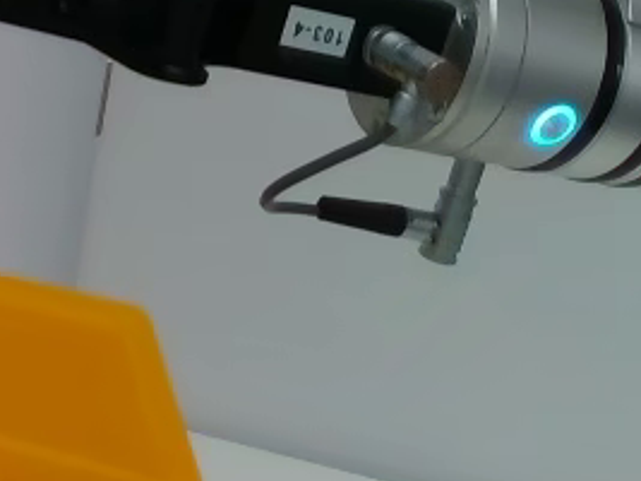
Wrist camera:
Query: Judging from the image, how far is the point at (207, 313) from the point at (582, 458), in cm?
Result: The distance of the point at (207, 313) from the point at (582, 458) is about 23.5 centimetres.
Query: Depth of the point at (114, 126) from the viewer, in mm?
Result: The point at (114, 126) lies at roughly 880 millimetres from the camera.
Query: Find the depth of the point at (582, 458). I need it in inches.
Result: The camera sees the point at (582, 458) at a depth of 31.7 inches.
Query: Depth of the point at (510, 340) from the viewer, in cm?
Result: From where the picture was taken, the point at (510, 340) is about 81.4 centimetres away.
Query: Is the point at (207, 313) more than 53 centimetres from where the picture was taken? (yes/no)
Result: Yes.
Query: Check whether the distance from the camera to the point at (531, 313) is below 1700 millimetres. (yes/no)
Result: Yes.
